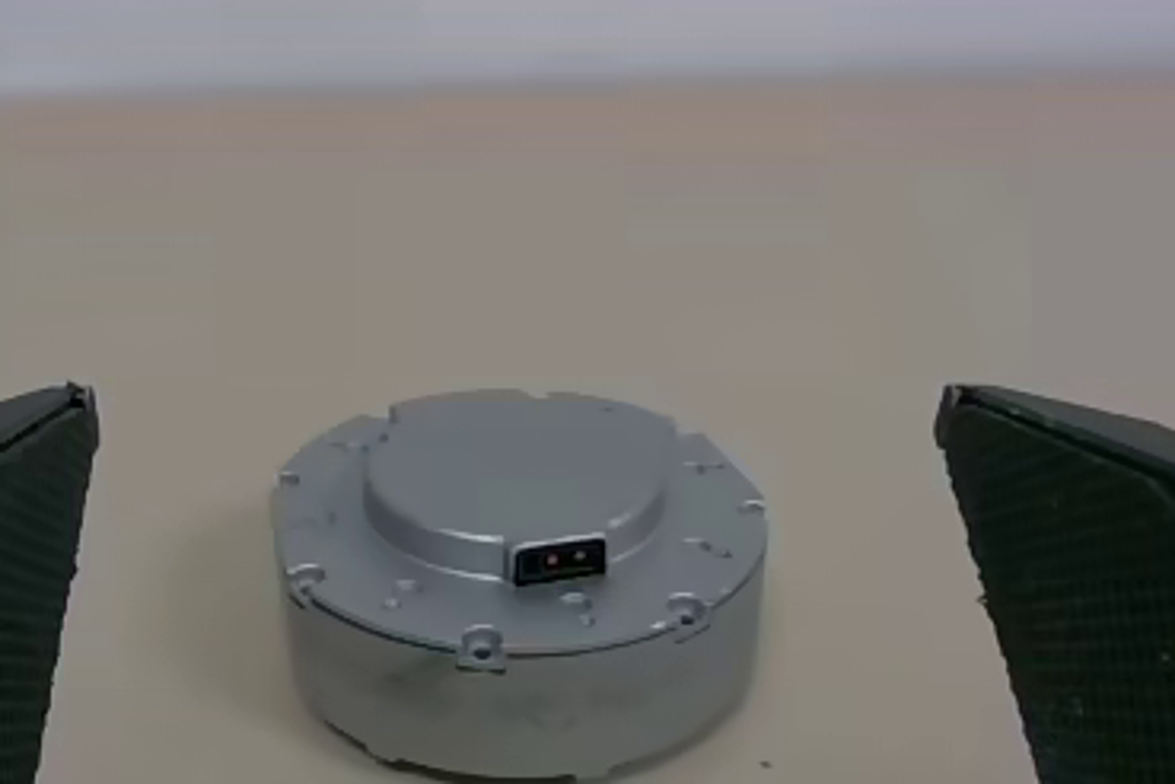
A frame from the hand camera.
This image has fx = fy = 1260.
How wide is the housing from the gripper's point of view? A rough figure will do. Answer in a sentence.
It's about 0.08 m across.
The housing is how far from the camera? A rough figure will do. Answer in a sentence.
I'd say 0.20 m.
